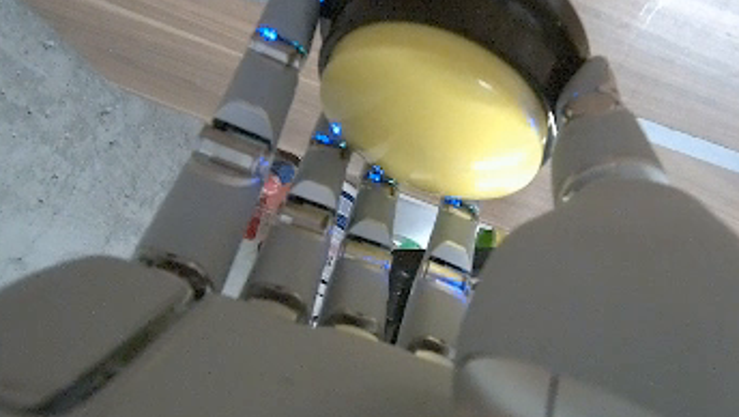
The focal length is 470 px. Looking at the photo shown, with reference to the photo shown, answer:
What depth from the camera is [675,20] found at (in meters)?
0.179

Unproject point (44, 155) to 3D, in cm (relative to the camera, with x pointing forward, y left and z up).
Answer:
(52.0, 31.1, 4.7)

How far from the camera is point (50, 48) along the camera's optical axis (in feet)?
1.596

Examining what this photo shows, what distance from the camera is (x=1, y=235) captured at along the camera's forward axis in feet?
1.655

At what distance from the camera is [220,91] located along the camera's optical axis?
45.0 cm

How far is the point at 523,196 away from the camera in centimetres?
39.7

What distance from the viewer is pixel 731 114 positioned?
21.0 cm

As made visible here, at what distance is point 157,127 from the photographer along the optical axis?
67.6cm

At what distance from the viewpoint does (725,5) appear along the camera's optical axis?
6.46 inches

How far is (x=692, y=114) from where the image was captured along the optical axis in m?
0.221

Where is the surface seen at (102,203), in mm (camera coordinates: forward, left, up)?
(625, 312, 5)
